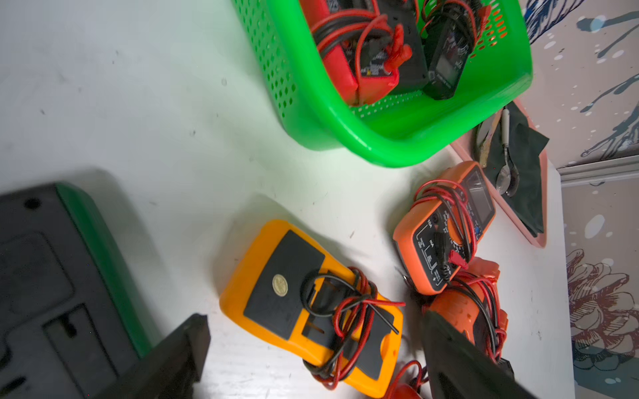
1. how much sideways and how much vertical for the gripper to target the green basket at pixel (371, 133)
Shift 2.9 cm right and 6.2 cm up.
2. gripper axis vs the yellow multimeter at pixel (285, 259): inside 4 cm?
Yes
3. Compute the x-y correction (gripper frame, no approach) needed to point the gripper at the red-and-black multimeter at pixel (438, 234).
You'd move 12.3 cm right and 4.7 cm down.
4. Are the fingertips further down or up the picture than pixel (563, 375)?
In the picture, the fingertips appear further up.
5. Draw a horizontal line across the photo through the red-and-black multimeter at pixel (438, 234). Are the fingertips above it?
No.
